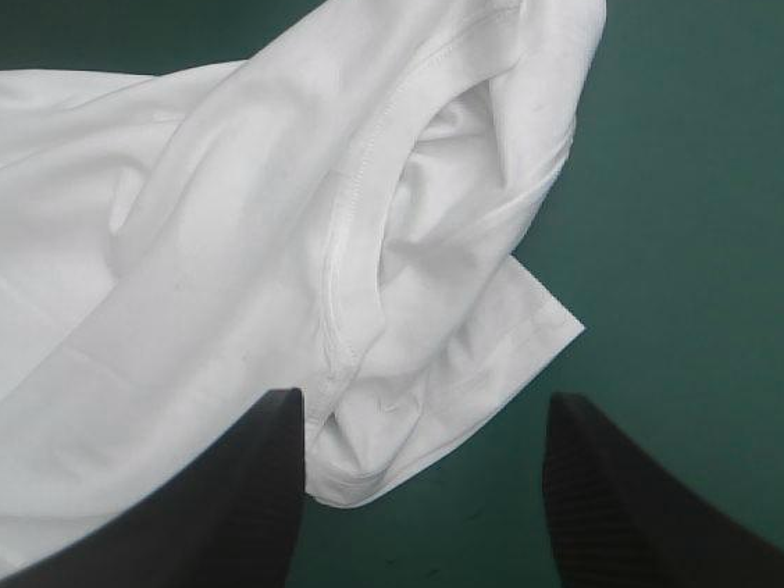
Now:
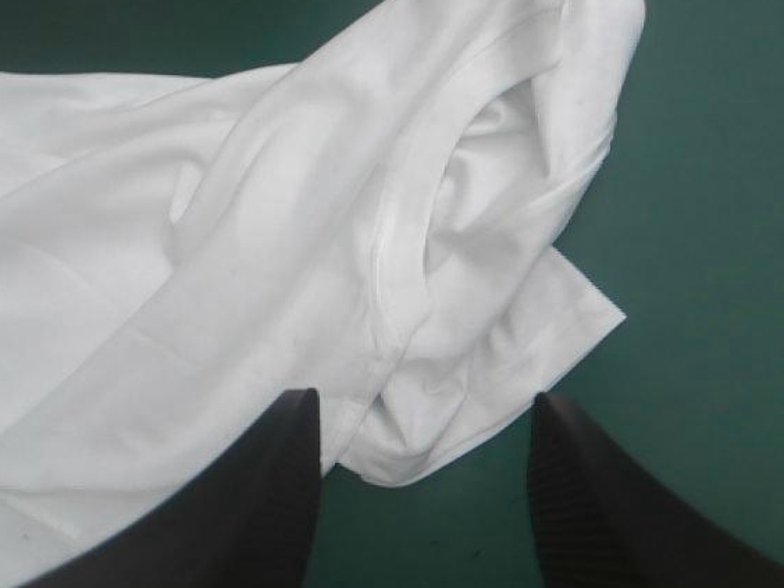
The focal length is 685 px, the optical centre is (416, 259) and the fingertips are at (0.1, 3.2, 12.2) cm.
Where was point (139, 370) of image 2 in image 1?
[80, 390]
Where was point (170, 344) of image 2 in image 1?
[112, 362]
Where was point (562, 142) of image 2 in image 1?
[519, 149]
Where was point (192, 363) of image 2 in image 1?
[136, 383]
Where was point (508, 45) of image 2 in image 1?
[464, 45]
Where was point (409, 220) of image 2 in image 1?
[363, 230]
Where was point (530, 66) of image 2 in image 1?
[487, 67]
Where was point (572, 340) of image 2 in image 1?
[531, 352]
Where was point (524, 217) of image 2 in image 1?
[481, 228]
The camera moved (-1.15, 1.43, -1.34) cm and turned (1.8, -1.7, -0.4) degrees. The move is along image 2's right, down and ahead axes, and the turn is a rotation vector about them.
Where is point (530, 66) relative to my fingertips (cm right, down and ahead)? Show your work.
Match in image 1: (487, 67)
Lens distortion: small
With the camera's turn undone = (487, 67) rotated by (-1.8, 1.7, 0.4) degrees = (508, 90)
Disparity in y = 90 − 66 = 24 px
Pixels from centre = 90 − 259 = -169 px
Depth = (focal length × move down − pixels from centre × move ahead) ÷ disparity = (685 × 1.43 − (-169) × (-1.34)) ÷ 24 = (979.55 − 226.46) ÷ 24 = 753.09 ÷ 24 = 31.4 cm
Right of the camera = (x − centre x) × depth ÷ focal length = (530 − 416) × 31.4 ÷ 685 = 5.2 cm
Down from the camera = (y − centre y) × depth ÷ focal length = (66 − 259) × 31.4 ÷ 685 = -8.8 cm
Offset = (right, down, depth) − fingertips = (5.2, -8.8, 31.4) − (0.1, 3.2, 12.2) = (5.1, -12.0, 19.2) cm
Would closing now pinch that exact spot? no
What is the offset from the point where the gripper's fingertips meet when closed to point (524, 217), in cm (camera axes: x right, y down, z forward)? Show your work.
Match in image 1: (481, 228)
Lens distortion: small
With the camera's turn undone = (481, 228) rotated by (-1.8, 1.7, 0.4) degrees = (502, 250)
Disparity in y = 250 − 217 = 33 px
Pixels from centre = 250 − 259 = -9 px
Depth = (focal length × move down − pixels from centre × move ahead) ÷ disparity = (685 × 1.43 − (-9) × (-1.34)) ÷ 33 = (979.55 − 12.06) ÷ 33 = 967.49 ÷ 33 = 29.3 cm
Right of the camera = (x − centre x) × depth ÷ focal length = (524 − 416) × 29.3 ÷ 685 = 4.6 cm
Down from the camera = (y − centre y) × depth ÷ focal length = (217 − 259) × 29.3 ÷ 685 = -1.8 cm
Offset = (right, down, depth) − fingertips = (4.6, -1.8, 29.3) − (0.1, 3.2, 12.2) = (4.5, -5.0, 17.1) cm
Would closing now pinch that exact spot? no
